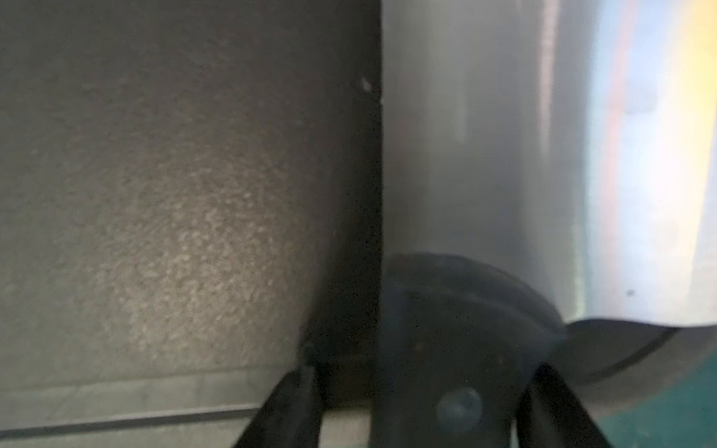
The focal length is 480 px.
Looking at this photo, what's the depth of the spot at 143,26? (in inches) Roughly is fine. ~3 in
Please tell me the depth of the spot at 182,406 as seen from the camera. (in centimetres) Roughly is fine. ~11 cm
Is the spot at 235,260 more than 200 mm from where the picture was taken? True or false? false
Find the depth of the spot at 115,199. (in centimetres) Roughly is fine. ~9 cm
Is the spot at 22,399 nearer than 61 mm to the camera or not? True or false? false
